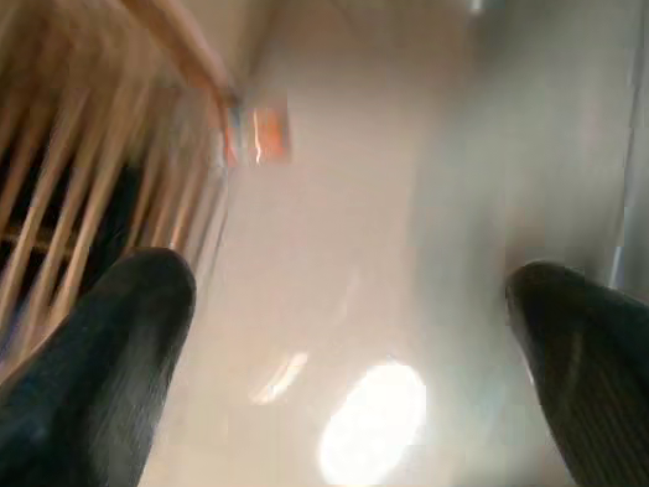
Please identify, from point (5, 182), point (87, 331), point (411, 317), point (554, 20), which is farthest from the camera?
point (554, 20)

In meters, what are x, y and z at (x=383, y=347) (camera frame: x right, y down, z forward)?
(0.077, 0.136, 0.666)

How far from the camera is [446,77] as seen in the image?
0.803 m

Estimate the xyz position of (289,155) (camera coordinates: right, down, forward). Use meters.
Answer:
(-0.053, -0.132, 0.756)

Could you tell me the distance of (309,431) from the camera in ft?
2.200

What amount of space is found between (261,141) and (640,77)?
55.2 centimetres

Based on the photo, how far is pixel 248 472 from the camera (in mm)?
679

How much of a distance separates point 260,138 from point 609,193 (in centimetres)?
49.0

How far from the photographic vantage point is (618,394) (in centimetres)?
6.8

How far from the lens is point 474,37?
0.813 meters

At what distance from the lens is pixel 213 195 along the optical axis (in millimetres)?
749

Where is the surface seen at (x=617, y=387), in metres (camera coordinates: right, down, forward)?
(0.039, 0.019, 0.069)

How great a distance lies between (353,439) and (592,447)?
2.041ft

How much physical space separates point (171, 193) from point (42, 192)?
0.797 feet

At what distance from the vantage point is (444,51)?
2.663ft

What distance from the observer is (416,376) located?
2.132ft

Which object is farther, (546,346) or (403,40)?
(403,40)

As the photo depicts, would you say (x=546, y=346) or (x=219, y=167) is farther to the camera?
(x=219, y=167)

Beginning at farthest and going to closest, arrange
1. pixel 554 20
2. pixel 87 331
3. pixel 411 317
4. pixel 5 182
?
pixel 554 20, pixel 411 317, pixel 5 182, pixel 87 331

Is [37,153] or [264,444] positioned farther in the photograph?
[264,444]

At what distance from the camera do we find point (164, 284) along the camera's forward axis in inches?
3.29

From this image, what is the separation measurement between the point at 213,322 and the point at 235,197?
0.603 ft

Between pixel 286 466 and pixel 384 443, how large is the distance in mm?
134
